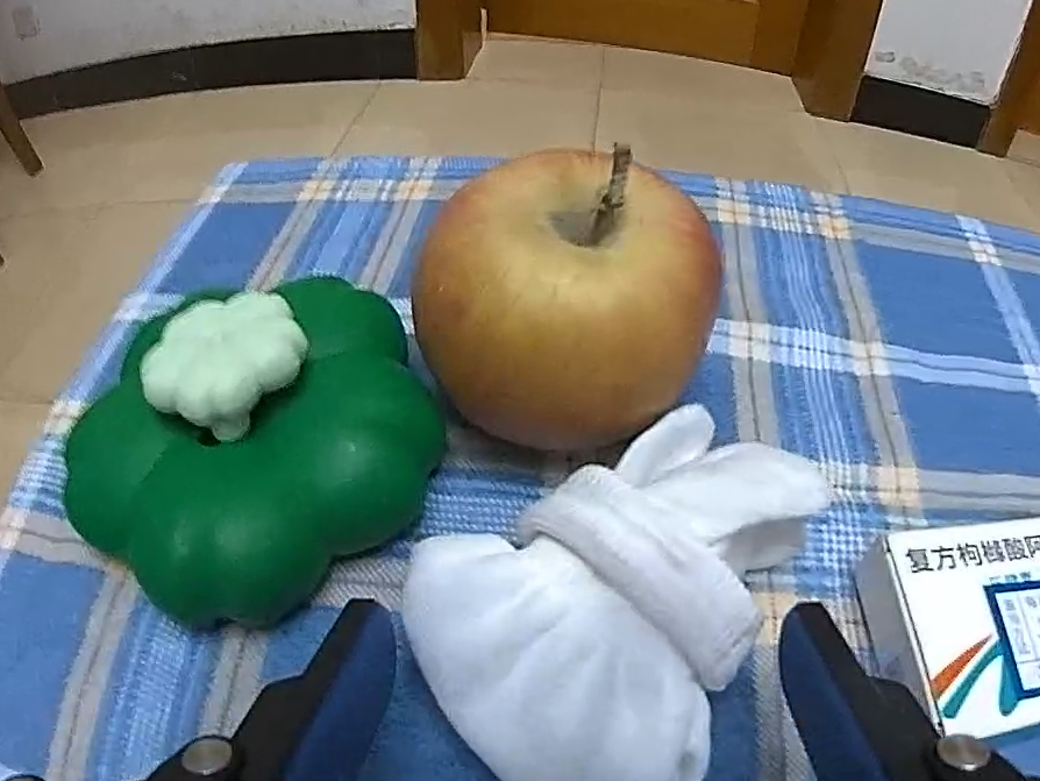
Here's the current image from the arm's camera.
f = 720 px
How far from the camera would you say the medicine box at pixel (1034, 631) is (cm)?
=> Depth: 12.7 centimetres.
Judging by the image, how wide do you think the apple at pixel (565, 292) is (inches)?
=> I'd estimate 2.7 inches.
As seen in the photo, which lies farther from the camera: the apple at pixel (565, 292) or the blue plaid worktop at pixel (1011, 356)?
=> It's the blue plaid worktop.
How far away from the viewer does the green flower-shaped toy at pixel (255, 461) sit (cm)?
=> Roughly 13.5 centimetres.
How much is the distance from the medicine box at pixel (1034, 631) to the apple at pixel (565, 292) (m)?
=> Close to 0.121 metres.
